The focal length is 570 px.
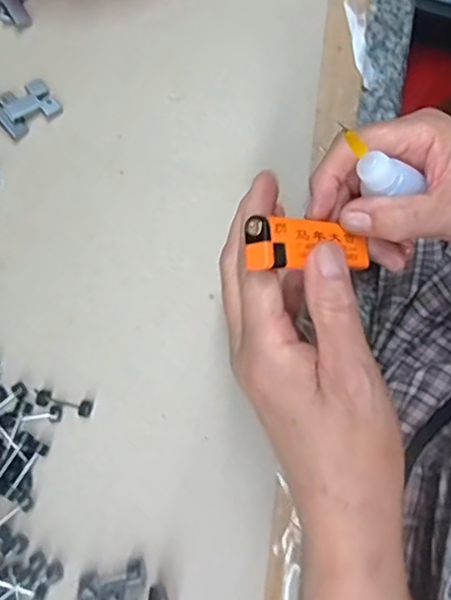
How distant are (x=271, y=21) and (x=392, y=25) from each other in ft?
0.28

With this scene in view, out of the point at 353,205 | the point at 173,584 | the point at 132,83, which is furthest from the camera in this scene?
the point at 132,83

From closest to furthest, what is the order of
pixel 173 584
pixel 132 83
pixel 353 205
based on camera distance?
pixel 353 205
pixel 173 584
pixel 132 83

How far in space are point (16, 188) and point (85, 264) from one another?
0.07 metres

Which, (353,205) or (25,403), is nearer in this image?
(353,205)

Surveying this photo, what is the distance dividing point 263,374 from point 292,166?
0.16 meters

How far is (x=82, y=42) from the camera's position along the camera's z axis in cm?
35.8

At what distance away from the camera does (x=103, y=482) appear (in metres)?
0.33

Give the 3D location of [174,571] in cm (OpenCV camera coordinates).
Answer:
(-2.5, 13.7, 32.2)

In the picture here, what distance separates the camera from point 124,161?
349mm

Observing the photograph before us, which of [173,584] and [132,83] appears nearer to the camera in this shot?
[173,584]

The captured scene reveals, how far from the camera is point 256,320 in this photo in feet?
0.80

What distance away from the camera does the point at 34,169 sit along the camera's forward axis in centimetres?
35.1

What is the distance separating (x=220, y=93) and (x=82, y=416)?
209mm

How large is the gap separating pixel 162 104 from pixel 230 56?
5.4 cm

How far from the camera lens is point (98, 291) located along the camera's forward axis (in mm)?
337

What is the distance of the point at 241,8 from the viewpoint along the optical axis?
0.35 m

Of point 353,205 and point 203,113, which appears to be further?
point 203,113

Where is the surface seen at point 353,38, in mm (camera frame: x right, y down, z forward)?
(85, -174, 348)

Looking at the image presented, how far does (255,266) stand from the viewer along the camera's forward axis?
23.8cm

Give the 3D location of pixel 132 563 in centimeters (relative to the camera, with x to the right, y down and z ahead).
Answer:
(-4.7, 13.1, 31.9)

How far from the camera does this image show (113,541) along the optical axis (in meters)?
0.33

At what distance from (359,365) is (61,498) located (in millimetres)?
185
